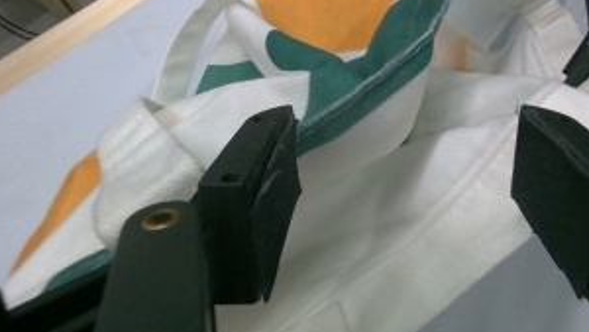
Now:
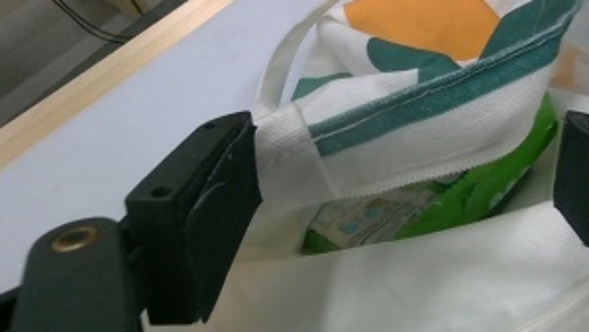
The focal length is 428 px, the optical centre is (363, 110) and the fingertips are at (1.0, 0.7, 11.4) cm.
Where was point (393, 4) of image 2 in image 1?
out of view
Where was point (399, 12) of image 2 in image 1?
out of view
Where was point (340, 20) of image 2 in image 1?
[250, 5]
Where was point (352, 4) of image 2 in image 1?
out of view
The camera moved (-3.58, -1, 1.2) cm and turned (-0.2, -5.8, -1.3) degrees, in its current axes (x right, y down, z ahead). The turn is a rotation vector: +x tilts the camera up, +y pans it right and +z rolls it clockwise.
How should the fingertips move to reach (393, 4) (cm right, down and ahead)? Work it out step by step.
Same point in image 1: out of view, so can't triangulate
Estimated depth ~ 34.5 cm
Right of the camera = (x - centre x) * depth / focal length = (393 - 363) * 34.5 / 428 = 2.4 cm
Down from the camera = (y - centre y) * depth / focal length = (4 - 110) * 34.5 / 428 = -8.5 cm
From the fingertips = (right, down, depth) - fingertips = (2.4, -8.5, 34.5) - (1.0, 0.7, 11.4) = (1.4, -9.2, 23.1) cm
Between the fingers? no
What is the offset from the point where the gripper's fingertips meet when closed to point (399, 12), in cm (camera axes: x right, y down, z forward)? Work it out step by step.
Same point in image 1: out of view, so can't triangulate
Estimated depth ~ 34.3 cm
Right of the camera = (x - centre x) * depth / focal length = (399 - 363) * 34.3 / 428 = 2.9 cm
Down from the camera = (y - centre y) * depth / focal length = (12 - 110) * 34.3 / 428 = -7.9 cm
From the fingertips = (right, down, depth) - fingertips = (2.9, -7.9, 34.3) - (1.0, 0.7, 11.4) = (1.9, -8.6, 22.9) cm
Between the fingers? no
